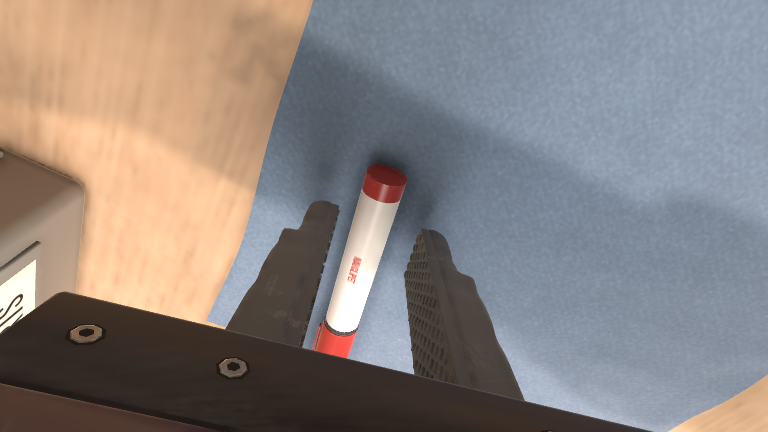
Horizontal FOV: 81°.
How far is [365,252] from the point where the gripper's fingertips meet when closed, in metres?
0.010

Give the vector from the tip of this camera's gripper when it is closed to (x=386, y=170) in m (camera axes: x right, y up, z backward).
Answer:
(0.006, 0.030, 0.000)

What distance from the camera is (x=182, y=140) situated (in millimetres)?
198

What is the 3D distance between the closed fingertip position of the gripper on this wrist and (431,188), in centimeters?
3.4

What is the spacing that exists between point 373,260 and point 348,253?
0.012 metres

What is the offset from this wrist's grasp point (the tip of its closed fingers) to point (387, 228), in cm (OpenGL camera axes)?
(0.6, 0.6, -0.5)

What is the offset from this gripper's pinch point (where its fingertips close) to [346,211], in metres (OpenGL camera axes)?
(-0.012, 0.013, -0.019)

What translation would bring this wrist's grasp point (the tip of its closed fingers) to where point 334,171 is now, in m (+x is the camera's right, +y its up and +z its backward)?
(-0.017, 0.030, -0.009)

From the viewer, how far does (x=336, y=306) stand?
0.214 m

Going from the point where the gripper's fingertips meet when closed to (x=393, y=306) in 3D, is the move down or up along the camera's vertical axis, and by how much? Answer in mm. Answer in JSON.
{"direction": "down", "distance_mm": 36}

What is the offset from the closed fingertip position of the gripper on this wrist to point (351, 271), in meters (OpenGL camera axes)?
(-0.010, -0.014, -0.015)

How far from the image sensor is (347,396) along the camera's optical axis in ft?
0.217

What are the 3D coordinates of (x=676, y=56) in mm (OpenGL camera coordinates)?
(100, 55, -153)

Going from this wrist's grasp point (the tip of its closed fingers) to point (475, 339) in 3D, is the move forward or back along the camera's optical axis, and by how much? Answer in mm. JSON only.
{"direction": "back", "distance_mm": 74}

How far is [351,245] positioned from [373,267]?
0.049 feet

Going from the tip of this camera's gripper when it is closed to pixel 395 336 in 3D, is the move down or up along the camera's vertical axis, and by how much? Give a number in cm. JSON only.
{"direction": "down", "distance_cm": 5.4}

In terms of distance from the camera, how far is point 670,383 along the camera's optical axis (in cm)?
23.0

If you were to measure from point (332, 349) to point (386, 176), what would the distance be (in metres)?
0.100

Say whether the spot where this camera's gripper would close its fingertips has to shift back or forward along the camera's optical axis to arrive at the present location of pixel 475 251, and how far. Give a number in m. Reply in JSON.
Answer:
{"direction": "forward", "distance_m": 0.020}

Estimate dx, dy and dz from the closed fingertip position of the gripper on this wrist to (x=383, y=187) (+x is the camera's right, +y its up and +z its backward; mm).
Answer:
(4, 22, 9)
